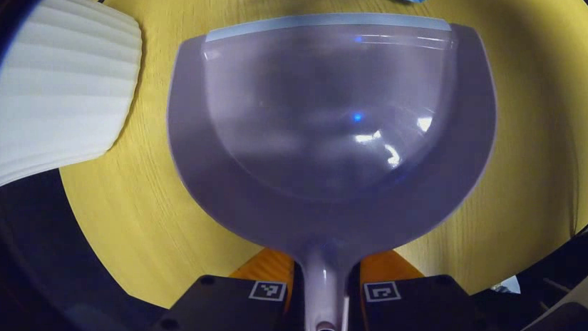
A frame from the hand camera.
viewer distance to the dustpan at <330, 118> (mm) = 157
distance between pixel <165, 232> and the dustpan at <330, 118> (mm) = 217
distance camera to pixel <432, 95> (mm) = 139
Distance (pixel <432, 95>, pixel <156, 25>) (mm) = 275
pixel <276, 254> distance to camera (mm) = 114
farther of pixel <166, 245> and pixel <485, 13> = pixel <166, 245>
